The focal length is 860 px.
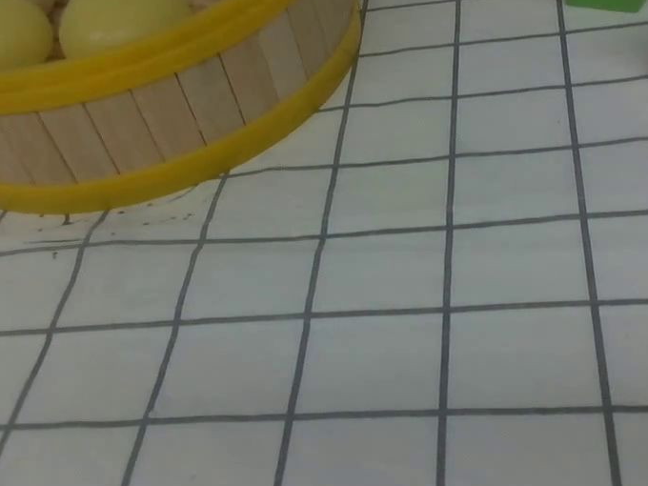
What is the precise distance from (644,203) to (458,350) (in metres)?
0.085

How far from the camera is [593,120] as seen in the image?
1.068 feet

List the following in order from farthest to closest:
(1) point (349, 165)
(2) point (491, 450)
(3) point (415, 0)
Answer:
(3) point (415, 0)
(1) point (349, 165)
(2) point (491, 450)

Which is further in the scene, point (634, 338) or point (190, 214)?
point (190, 214)

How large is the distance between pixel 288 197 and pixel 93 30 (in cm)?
10.6

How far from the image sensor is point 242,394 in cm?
28.1

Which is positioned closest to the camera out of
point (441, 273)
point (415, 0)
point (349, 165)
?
point (441, 273)

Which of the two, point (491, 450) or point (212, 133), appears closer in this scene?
point (491, 450)

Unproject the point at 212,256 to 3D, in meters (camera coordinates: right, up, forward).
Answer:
(-0.041, -0.005, 0.326)

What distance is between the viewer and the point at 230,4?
0.329 meters

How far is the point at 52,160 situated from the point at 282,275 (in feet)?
0.361

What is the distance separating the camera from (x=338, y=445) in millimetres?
258

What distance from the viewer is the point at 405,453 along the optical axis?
250mm

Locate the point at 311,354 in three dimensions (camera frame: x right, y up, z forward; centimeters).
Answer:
(-0.4, -3.7, 28.3)

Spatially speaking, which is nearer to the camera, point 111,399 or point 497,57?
point 111,399

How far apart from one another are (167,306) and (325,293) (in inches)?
2.36

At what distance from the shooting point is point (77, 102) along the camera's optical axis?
328 millimetres

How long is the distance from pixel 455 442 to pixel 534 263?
6.8 centimetres

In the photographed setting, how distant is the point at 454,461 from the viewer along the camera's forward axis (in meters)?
0.246

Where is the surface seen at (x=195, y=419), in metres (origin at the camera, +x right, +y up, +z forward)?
(-0.041, -0.056, 0.280)

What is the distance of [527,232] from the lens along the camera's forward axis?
291 mm

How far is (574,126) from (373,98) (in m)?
0.092

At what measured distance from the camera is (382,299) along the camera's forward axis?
28.9 centimetres
